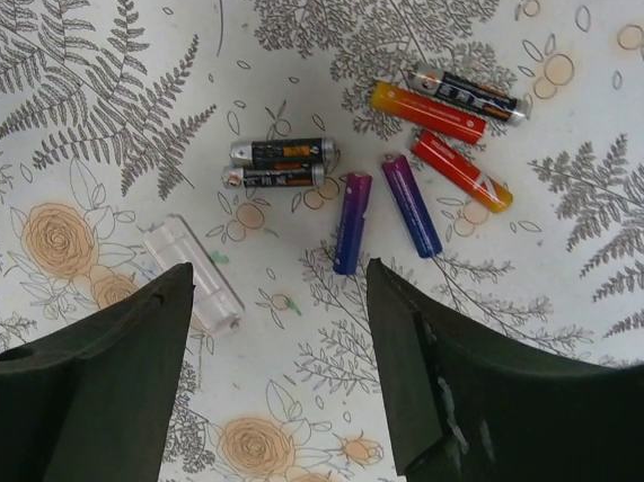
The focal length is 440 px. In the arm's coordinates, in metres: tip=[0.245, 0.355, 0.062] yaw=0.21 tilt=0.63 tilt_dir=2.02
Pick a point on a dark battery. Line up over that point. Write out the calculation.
Dark battery: at (442, 85)
Where the gripper would land: (299, 232)
Gap right in the image ~ 0.053 m
Gap up in the image ~ 0.062 m
Image right, in the arm's axes = (cos(yaw), sin(yaw)) = (cos(0.21), sin(0.21)) = (0.978, 0.208)
Image up, in the arm's axes = (-sin(yaw), cos(yaw)) = (-0.208, 0.978)
Move = gap right * image right + gap up * image up = 0.053 * (0.978, 0.208) + 0.062 * (-0.208, 0.978) = (0.039, 0.072) m
Goal = tip + move = (0.245, 0.355) + (0.039, 0.072) = (0.284, 0.427) m
Length of the move = sqrt(0.039**2 + 0.072**2) = 0.082 m
Already lined up (within 0.02 m)? 0.082 >= 0.02, so no
